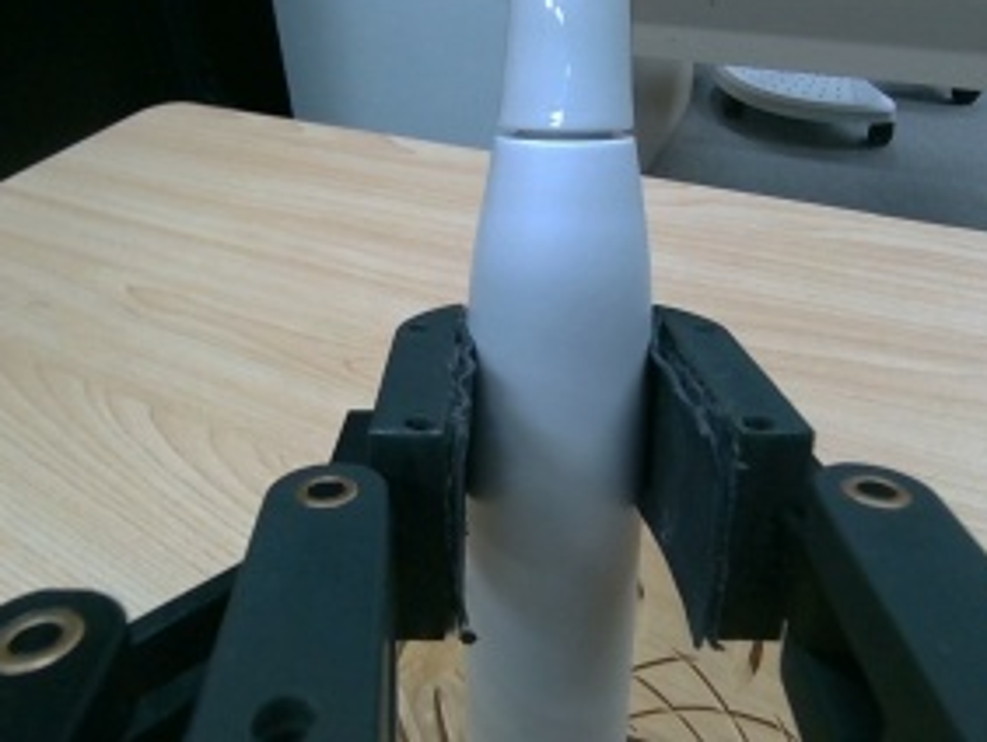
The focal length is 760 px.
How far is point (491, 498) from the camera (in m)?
0.096
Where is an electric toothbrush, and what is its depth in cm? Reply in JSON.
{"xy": [554, 323], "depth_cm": 9.0}
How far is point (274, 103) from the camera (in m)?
1.386
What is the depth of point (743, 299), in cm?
31.1
